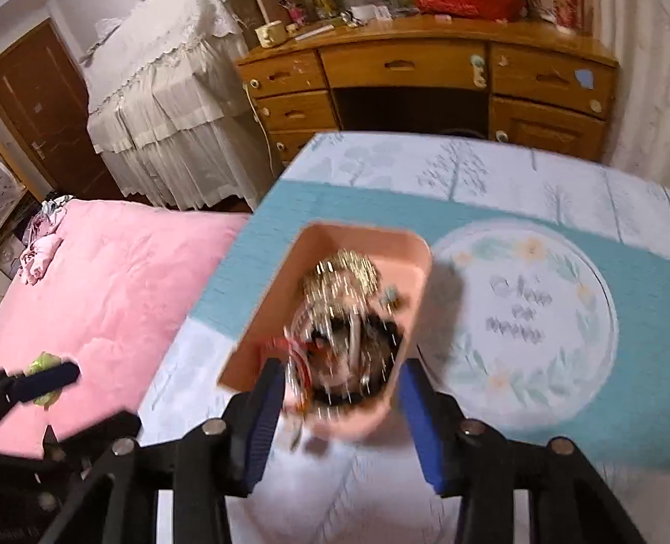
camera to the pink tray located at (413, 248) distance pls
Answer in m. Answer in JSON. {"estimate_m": 0.272}
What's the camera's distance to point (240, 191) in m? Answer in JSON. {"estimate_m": 1.325}
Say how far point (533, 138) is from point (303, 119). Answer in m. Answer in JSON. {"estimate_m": 0.764}
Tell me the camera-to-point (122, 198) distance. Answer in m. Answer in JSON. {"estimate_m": 2.226}
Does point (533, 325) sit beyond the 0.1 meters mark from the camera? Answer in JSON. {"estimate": true}
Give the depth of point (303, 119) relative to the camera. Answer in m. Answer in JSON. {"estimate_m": 1.040}
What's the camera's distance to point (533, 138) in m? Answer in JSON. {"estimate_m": 0.704}
